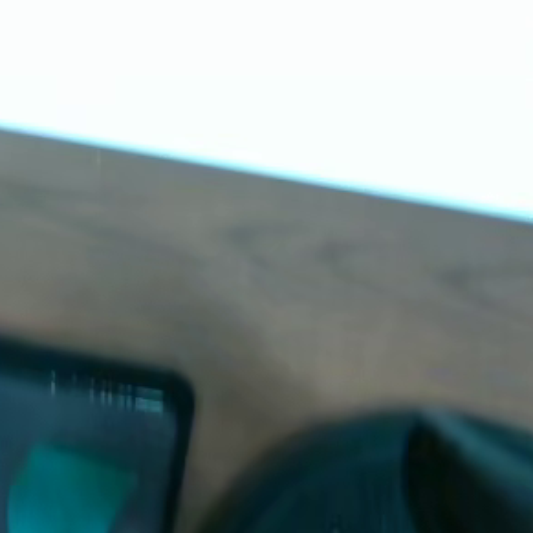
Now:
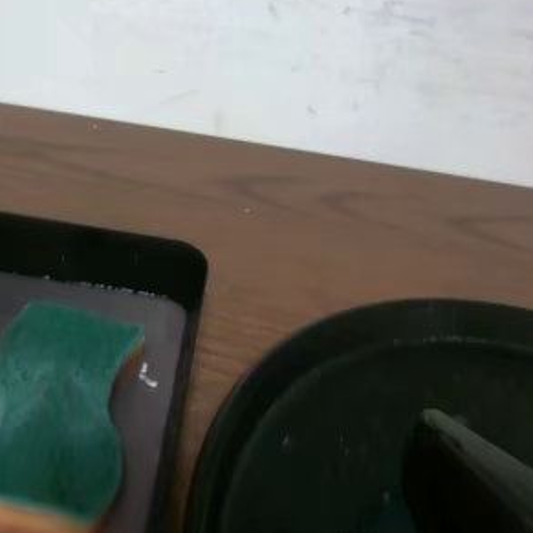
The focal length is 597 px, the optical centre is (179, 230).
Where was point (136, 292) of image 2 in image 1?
[134, 398]
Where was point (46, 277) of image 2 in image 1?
[52, 384]
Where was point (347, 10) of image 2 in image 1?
[353, 59]
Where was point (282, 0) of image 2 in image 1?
[285, 48]
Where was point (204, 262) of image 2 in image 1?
[192, 394]
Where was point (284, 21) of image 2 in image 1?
[287, 67]
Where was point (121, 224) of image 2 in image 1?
[122, 304]
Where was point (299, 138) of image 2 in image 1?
[302, 170]
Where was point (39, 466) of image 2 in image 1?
out of view
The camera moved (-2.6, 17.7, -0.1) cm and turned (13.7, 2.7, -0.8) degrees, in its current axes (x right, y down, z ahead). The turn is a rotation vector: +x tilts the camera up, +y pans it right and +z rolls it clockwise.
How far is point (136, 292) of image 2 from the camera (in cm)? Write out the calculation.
Same point in image 1: (134, 398)
Lens distortion: small
Corrected for the turn = (134, 398) rotated by (-13.7, -2.7, 0.8) degrees = (96, 567)
Disparity in y = 567 - 292 = 275 px
Pixels from centre = 567 - 230 = 337 px
Depth = (focal length * move down - pixels from centre * move ahead) / disparity = (597 * 17.7 - 337 * (-0.1)) / 275 = (10566.9 - (-33.7)) / 275 = 10600.6 / 275 = 38.5 cm
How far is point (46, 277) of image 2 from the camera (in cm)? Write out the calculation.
Same point in image 1: (52, 384)
Lens distortion: small
Corrected for the turn = (52, 384) rotated by (-13.7, -2.7, 0.8) degrees = (5, 550)
Disparity in y = 550 - 277 = 273 px
Pixels from centre = 550 - 230 = 320 px
Depth = (focal length * move down - pixels from centre * move ahead) / disparity = (597 * 17.7 - 320 * (-0.1)) / 273 = (10566.9 - (-32)) / 273 = 10598.9 / 273 = 38.8 cm
